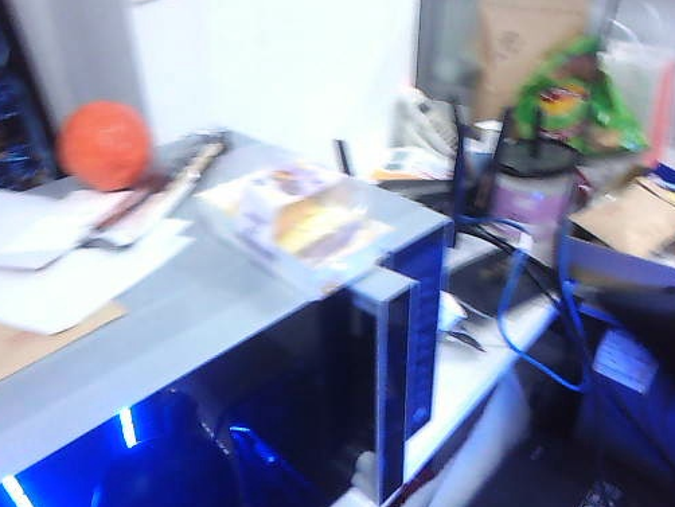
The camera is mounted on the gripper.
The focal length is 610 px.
farthest of the spot at pixel (311, 71) and the spot at pixel (143, 75): the spot at pixel (311, 71)
est. distance the spot at pixel (190, 121) to the spot at pixel (491, 304): 0.47 meters
distance from camera to the spot at pixel (12, 421): 0.32 meters
distance to the spot at pixel (45, 19) minus distance to the spot at pixel (20, 256): 0.37 meters
the spot at pixel (311, 71)–the spot at pixel (12, 421) distance: 0.78 meters
